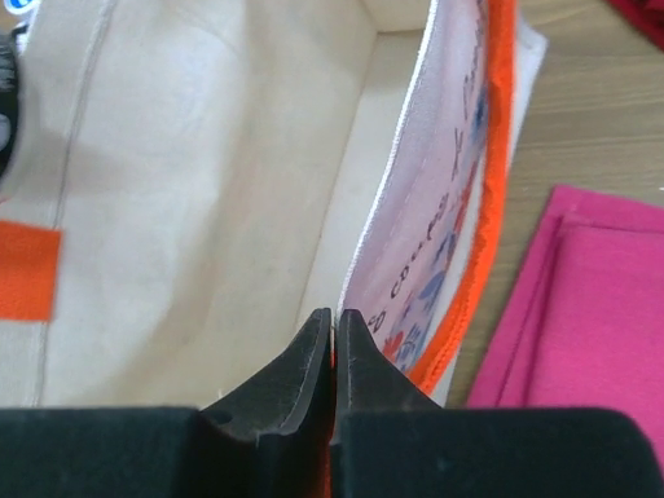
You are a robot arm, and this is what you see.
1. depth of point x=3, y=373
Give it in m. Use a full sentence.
Looking through the camera, point x=3, y=373 is about 0.194 metres away.
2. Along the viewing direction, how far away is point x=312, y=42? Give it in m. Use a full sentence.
The camera is separated from point x=312, y=42 by 0.349 metres.
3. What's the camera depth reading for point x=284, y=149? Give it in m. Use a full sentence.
Point x=284, y=149 lies at roughly 0.337 metres from the camera.
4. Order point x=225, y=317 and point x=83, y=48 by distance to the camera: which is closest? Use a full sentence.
Of point x=225, y=317 and point x=83, y=48, the camera is closer to point x=83, y=48.
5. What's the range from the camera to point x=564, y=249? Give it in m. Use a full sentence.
From the lens, point x=564, y=249 is about 0.313 metres away.
